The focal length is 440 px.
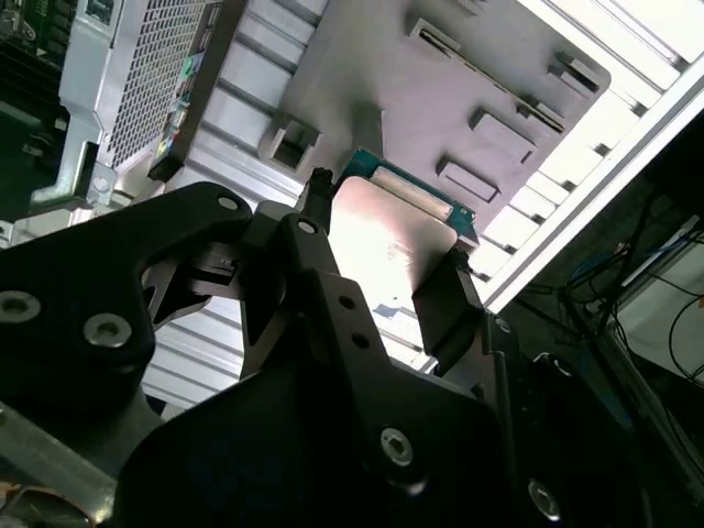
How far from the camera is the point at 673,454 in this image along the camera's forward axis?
1020 mm

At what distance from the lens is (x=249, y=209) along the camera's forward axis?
0.351 feet

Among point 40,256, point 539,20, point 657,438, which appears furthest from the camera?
point 657,438

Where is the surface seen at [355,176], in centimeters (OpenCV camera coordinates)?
(0.2, -2.6, 13.1)

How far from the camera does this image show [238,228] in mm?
102

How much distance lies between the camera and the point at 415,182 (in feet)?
0.446

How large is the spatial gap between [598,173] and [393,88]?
0.660 feet

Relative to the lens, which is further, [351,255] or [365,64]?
[365,64]

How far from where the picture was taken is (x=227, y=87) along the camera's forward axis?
0.359 metres

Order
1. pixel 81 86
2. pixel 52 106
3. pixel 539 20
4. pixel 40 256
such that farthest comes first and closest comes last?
pixel 52 106 > pixel 539 20 > pixel 81 86 > pixel 40 256

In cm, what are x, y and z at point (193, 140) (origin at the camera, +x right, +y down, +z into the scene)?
(-13.2, -10.2, 36.6)

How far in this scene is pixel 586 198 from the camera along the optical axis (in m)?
0.401

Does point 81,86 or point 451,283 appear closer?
point 451,283

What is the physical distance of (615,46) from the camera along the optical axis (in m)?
0.331

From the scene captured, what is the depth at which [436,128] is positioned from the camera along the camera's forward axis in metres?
0.364

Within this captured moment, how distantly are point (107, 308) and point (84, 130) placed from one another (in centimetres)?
20.1

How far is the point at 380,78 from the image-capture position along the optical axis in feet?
1.133

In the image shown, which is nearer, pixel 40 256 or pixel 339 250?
pixel 40 256

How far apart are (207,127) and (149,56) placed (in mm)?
146

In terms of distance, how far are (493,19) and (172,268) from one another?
12.75 inches

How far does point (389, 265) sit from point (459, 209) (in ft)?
0.103

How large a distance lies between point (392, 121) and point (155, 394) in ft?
1.515

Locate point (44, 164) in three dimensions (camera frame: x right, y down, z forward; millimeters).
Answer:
(-227, -73, 321)
